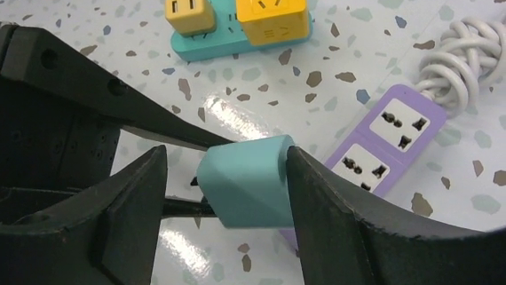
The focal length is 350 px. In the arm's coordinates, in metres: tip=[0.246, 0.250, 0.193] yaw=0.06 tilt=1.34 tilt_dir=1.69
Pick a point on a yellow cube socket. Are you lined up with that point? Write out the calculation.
Yellow cube socket: pixel (189, 11)
Spot straight below the gripper: (282, 220)
Gap right in the picture ≈ -0.063 m
Gap up in the picture ≈ 0.179 m
Picture right, in the arm's axes = (cos(yaw), sin(yaw)) = (cos(0.06), sin(0.06)) = (0.998, 0.060)
Picture up, in the arm's axes = (-sin(yaw), cos(yaw)) = (-0.060, 0.998)
Move = gap right * picture right + gap up * picture up = -0.063 * (0.998, 0.060) + 0.179 * (-0.060, 0.998) = (-0.074, 0.175) m
Target = tip + move = (0.246, 0.250) + (-0.074, 0.175) = (0.172, 0.425) m
Length of the move = sqrt((-0.074)^2 + 0.175^2) = 0.190 m
Lined up (within 0.02 m)? 0.190 >= 0.02, so no
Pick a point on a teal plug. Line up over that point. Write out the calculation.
Teal plug: pixel (242, 176)
Spot straight below the gripper: (282, 220)
Gap right in the picture ≈ 0.006 m, after correcting for the viewing angle (in raw pixels, the point is left of the landing spot)
Gap up in the picture ≈ -0.007 m, after correcting for the viewing angle (in raw pixels, the point is above the landing spot)
Picture right, in the arm's axes = (cos(yaw), sin(yaw)) = (cos(0.06), sin(0.06)) = (0.998, 0.060)
Picture up, in the arm's axes = (-sin(yaw), cos(yaw)) = (-0.060, 0.998)
Move = gap right * picture right + gap up * picture up = 0.006 * (0.998, 0.060) + (-0.007) * (-0.060, 0.998) = (0.006, -0.007) m
Target = tip + move = (0.246, 0.250) + (0.006, -0.007) = (0.252, 0.243) m
Length of the move = sqrt(0.006^2 + (-0.007)^2) = 0.009 m
Already lined up (within 0.02 m)? 0.009 < 0.02, so yes
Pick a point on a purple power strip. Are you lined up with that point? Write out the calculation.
Purple power strip: pixel (391, 155)
Spot straight below the gripper: (282, 220)
Gap right in the picture ≈ 0.091 m
Gap up in the picture ≈ 0.039 m
Picture right, in the arm's axes = (cos(yaw), sin(yaw)) = (cos(0.06), sin(0.06)) = (0.998, 0.060)
Picture up, in the arm's axes = (-sin(yaw), cos(yaw)) = (-0.060, 0.998)
Move = gap right * picture right + gap up * picture up = 0.091 * (0.998, 0.060) + 0.039 * (-0.060, 0.998) = (0.088, 0.044) m
Target = tip + move = (0.246, 0.250) + (0.088, 0.044) = (0.334, 0.294) m
Length of the move = sqrt(0.088^2 + 0.044^2) = 0.098 m
Lined up (within 0.02 m)? 0.098 >= 0.02, so no
